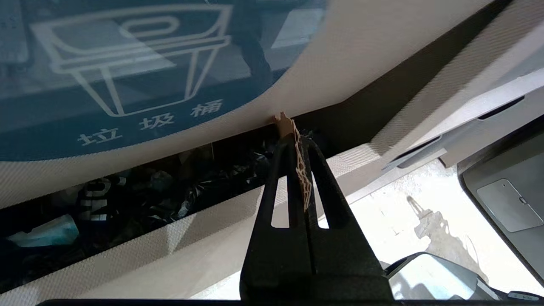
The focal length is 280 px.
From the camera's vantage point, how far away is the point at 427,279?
20.21 inches

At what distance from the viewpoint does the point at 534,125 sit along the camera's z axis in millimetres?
776

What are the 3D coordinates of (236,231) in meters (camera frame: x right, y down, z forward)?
(-0.023, 0.048, 0.182)

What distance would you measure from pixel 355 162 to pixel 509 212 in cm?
98.3

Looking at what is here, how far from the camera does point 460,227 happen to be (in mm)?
882

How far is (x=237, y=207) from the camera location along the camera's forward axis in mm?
166

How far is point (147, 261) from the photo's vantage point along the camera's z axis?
5.55 inches

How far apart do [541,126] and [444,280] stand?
584mm

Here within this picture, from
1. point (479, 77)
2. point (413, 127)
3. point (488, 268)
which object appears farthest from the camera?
point (488, 268)

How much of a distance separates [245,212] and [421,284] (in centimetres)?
49.6

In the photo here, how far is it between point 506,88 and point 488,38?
0.52m

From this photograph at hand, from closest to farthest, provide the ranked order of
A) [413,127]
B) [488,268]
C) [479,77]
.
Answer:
[479,77] → [413,127] → [488,268]

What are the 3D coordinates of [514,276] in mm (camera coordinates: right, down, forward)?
(751, 366, 846)

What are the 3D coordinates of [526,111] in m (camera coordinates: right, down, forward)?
(0.697, -0.126, 0.746)

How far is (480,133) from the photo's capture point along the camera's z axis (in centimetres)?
85.9

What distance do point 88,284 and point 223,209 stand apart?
0.07m

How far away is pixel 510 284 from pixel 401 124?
3.288ft

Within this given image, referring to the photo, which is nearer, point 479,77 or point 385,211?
point 479,77

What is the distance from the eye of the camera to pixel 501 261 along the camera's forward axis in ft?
2.82

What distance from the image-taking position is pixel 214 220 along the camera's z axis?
0.16 metres

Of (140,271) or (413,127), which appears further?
(413,127)

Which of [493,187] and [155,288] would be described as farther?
[493,187]

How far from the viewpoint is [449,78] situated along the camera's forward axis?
0.15m
